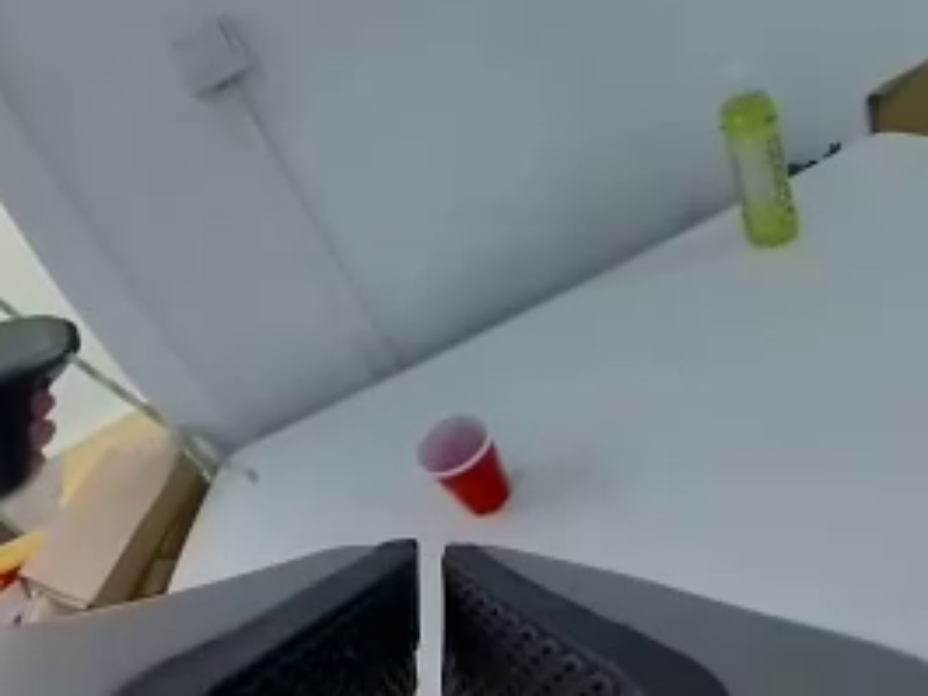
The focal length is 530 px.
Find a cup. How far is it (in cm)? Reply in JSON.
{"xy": [464, 470], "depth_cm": 41.5}
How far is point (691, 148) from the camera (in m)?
0.822
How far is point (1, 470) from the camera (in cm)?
25.2
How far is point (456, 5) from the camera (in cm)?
67.6
